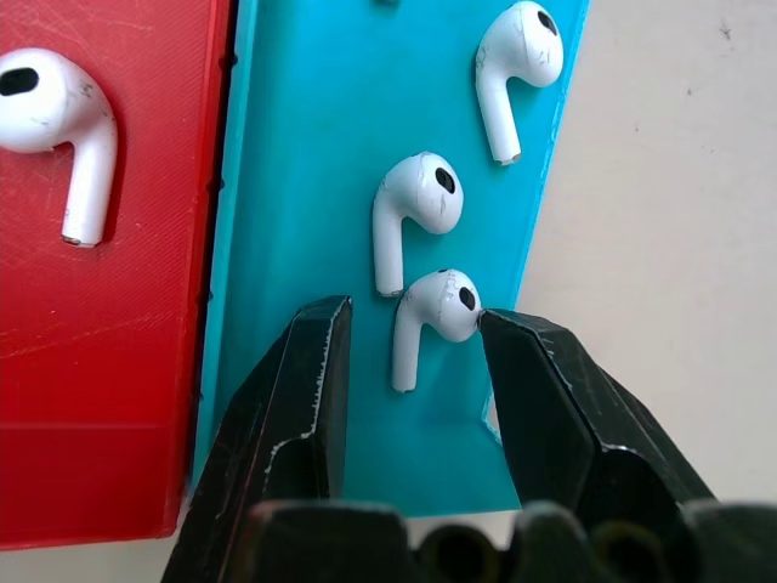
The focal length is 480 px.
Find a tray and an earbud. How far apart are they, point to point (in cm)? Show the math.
Tray: pixel (305, 182), depth ~ 9.8 cm
Earbud: pixel (431, 318), depth ~ 10.6 cm
Difference across the image ~ 3.9 cm
Depth difference = 10.6 - 9.8 = 0.8 cm
Straight-line distance = sqrt(difference across the image**2 + depth difference**2) = sqrt(3.9**2 + 0.8**2) = 4.0 cm
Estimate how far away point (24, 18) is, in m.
0.08
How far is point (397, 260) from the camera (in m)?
0.10
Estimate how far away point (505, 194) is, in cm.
11.7
